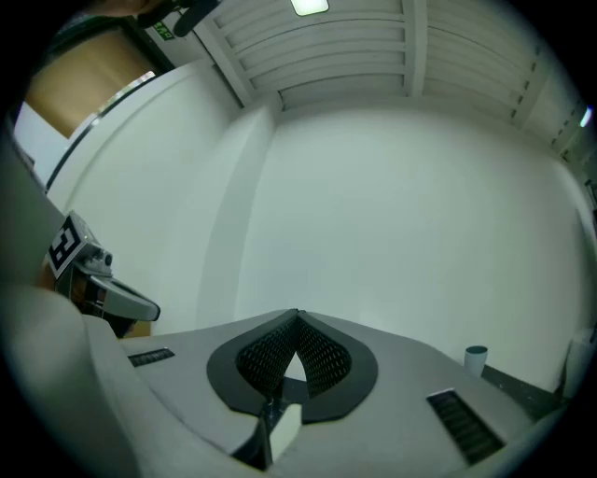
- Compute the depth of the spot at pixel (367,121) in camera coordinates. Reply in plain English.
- I'd estimate 33.4 in.
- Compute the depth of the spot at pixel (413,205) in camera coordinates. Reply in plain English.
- I'd estimate 21.8 in.
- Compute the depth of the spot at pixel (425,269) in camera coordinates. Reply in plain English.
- I'd estimate 18.0 in.
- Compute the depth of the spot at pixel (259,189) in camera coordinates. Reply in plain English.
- I'd estimate 33.5 in.
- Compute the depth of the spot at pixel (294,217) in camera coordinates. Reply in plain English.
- I'd estimate 27.6 in.
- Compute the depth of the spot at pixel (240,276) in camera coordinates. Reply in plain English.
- I'd estimate 26.1 in.
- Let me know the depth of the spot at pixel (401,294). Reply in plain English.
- It's roughly 18.1 in from the lens.
